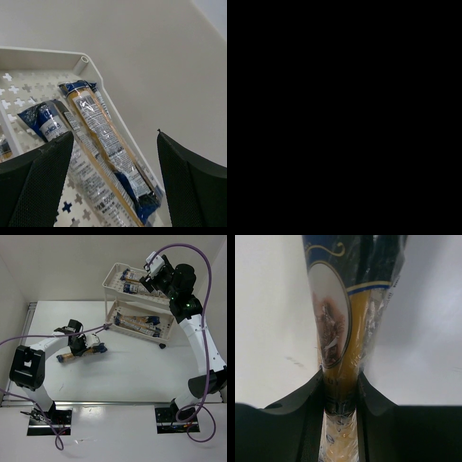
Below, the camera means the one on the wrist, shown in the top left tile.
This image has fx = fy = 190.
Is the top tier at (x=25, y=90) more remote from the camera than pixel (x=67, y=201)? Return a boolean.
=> True
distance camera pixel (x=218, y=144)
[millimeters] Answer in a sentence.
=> The camera is separated from pixel (x=218, y=144) by 440 millimeters.
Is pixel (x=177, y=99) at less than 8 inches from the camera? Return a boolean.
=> False
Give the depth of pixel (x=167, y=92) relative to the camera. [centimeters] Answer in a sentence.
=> The z-distance from the camera to pixel (x=167, y=92) is 43.4 centimeters.
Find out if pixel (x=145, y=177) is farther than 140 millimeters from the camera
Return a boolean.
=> True
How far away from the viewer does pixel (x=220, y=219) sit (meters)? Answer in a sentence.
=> Along the camera's viewing axis, pixel (x=220, y=219) is 0.057 meters out.
